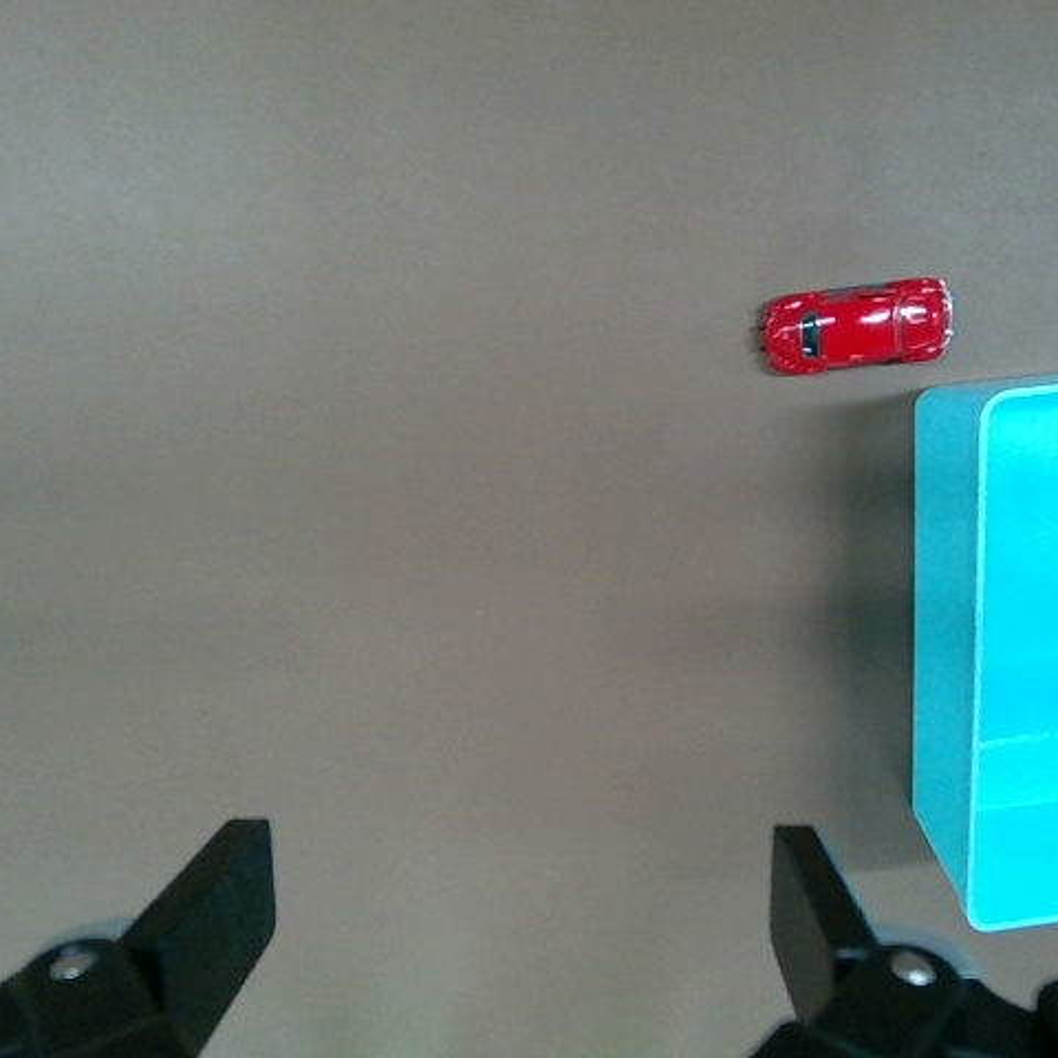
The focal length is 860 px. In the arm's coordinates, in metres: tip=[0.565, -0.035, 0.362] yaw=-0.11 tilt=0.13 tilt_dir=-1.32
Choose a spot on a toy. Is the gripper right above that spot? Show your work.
Toy: pixel (858, 325)
Going straight down, the gripper lands at: (535, 488)
Offset right in the image ~ 0.185 m
Offset up in the image ~ 0.096 m
Image right, in the arm's axes = (cos(yaw), sin(yaw)) = (cos(-0.11), sin(-0.11)) = (0.994, -0.110)
Image up, in the arm's axes = (-sin(yaw), cos(yaw)) = (0.110, 0.994)
Move = offset right * image right + offset up * image up = 0.185 * (0.994, -0.110) + 0.096 * (0.110, 0.994) = (0.194, 0.075) m
Target = tip + move = (0.565, -0.035) + (0.194, 0.075) = (0.759, 0.040) m
Length of the move = sqrt(0.194**2 + 0.075**2) = 0.208 m
Lined up (within 0.02 m)? 0.208 >= 0.02, so no
